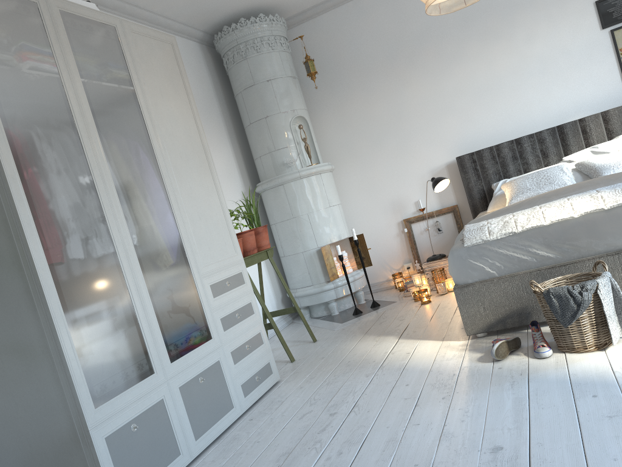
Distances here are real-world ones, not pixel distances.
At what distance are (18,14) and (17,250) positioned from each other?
275 cm

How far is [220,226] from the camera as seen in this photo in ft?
10.3

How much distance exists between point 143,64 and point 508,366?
238cm

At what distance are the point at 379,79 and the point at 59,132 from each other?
2.89 m

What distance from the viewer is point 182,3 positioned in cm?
427

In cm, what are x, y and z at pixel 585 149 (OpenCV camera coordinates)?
(224, -76, 440)

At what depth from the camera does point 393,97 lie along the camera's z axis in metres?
5.08

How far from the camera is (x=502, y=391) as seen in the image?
2216 millimetres

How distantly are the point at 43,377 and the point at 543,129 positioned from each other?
168 inches

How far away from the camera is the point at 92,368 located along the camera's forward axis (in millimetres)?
3052

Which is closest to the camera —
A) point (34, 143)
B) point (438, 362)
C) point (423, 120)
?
point (438, 362)

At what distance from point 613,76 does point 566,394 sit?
3421 mm

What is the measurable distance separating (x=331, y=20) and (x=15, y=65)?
284 centimetres

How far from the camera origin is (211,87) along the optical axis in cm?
499

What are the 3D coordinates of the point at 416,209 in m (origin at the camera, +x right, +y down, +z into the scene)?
(1.01, -0.32, 5.17)

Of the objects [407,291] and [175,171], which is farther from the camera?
[407,291]

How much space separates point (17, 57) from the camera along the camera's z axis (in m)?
3.68

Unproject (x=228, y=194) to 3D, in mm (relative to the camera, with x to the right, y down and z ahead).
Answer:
(-732, -437, 4792)

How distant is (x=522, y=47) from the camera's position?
4619 mm

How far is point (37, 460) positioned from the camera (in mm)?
2118

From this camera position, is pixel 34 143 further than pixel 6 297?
Yes

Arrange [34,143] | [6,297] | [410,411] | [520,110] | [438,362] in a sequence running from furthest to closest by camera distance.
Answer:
[520,110]
[34,143]
[438,362]
[410,411]
[6,297]
